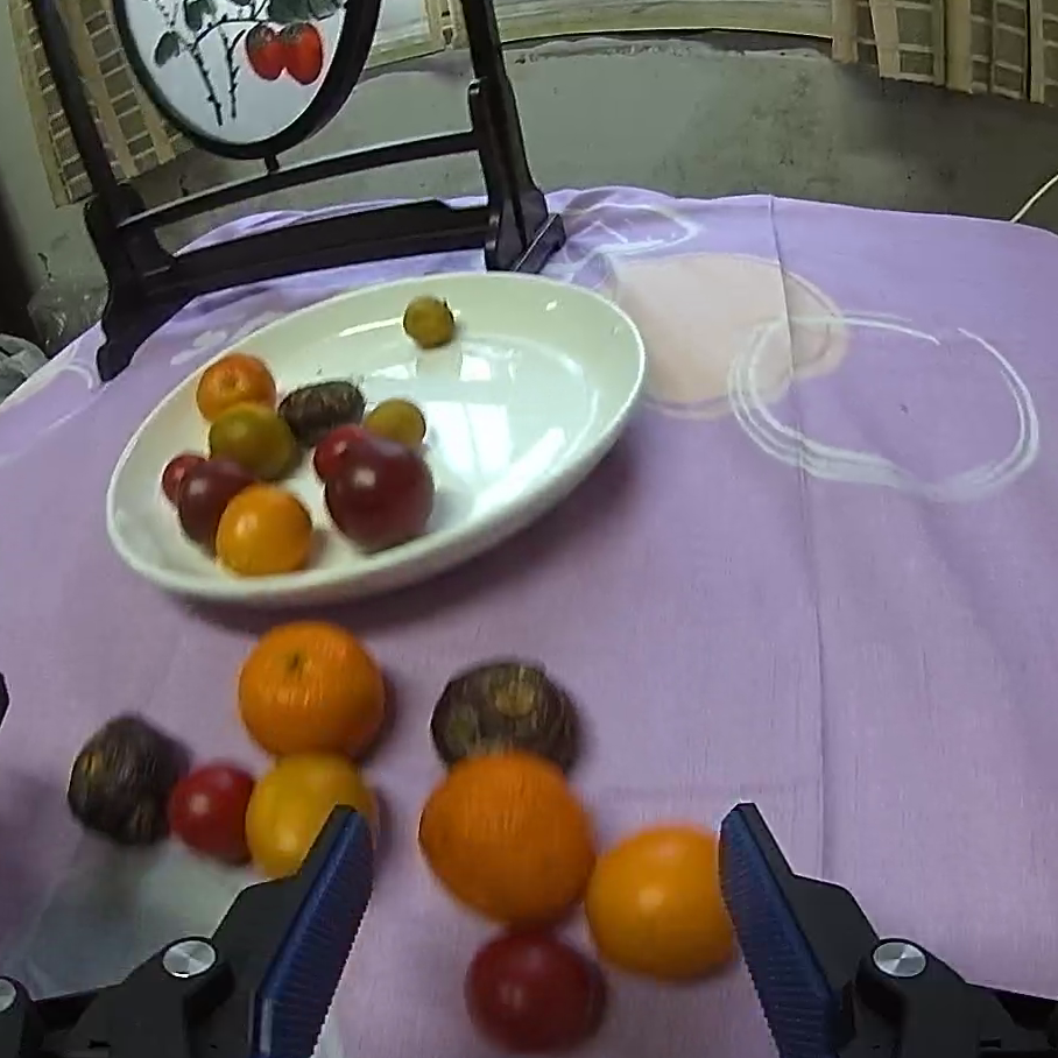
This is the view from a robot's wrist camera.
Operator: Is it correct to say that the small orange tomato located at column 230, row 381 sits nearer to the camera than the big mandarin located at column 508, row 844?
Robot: no
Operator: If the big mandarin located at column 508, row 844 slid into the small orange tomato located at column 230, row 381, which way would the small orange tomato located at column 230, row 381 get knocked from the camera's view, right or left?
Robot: left
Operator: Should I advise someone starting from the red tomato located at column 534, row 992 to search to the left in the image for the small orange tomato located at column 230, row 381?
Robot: yes
